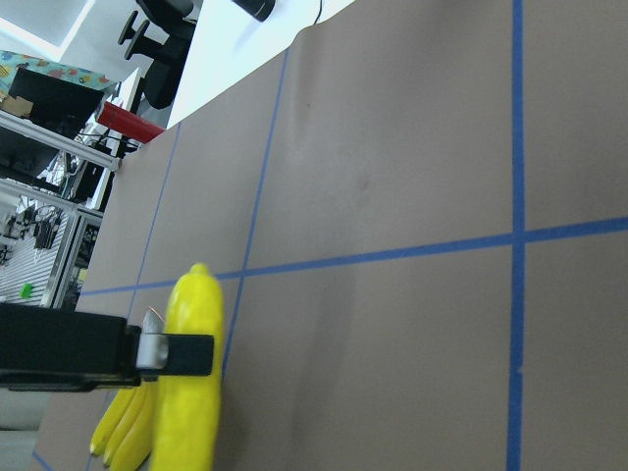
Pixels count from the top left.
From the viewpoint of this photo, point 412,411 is 38 centimetres away.
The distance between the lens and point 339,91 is 60 centimetres.
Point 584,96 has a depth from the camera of 36 centimetres.
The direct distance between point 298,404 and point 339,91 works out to 39 centimetres.
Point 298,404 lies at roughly 47 centimetres from the camera.
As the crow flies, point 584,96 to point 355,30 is 35 centimetres.
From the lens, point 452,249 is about 40 centimetres away.
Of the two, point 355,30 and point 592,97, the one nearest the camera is point 592,97.
